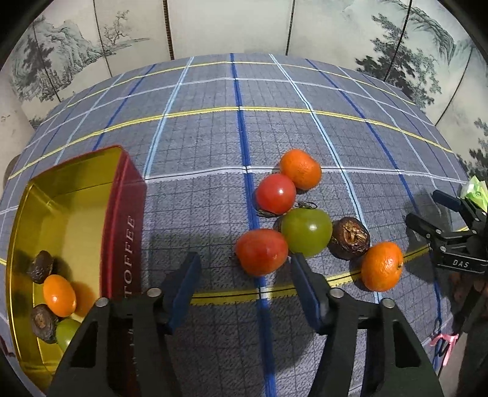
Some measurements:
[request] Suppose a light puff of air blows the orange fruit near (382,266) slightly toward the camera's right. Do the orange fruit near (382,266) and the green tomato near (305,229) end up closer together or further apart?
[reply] further apart
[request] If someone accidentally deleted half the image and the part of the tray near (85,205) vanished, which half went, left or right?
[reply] left
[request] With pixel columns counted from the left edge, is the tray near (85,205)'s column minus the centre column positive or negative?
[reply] negative
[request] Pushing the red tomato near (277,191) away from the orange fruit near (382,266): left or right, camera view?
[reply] left
